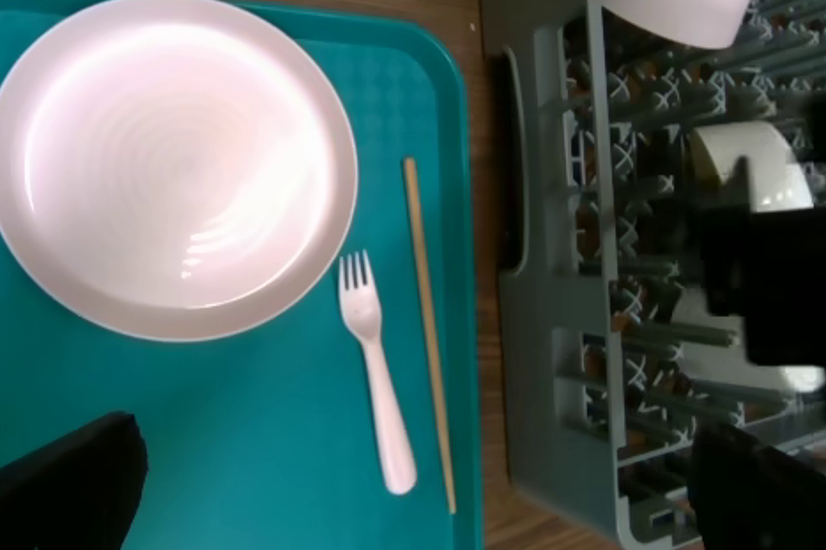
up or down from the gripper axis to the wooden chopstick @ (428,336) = down
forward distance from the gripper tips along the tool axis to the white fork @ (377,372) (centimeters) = 21.5
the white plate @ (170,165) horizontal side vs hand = left
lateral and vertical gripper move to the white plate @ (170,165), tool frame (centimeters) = left 13.8, down 3.0
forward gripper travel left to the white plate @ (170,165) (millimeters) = 233
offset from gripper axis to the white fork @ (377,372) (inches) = left 1.0, down 6.3
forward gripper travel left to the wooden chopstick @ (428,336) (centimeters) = 24.3
